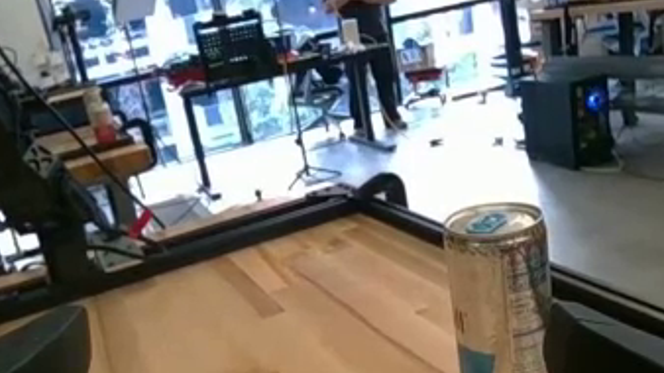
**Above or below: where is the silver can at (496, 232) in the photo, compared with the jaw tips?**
Above.

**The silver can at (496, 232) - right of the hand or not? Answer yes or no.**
yes

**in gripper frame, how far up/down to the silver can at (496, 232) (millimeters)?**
Down: 57 millimeters.

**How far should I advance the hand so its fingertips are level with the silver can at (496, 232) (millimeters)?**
About 210 millimeters.

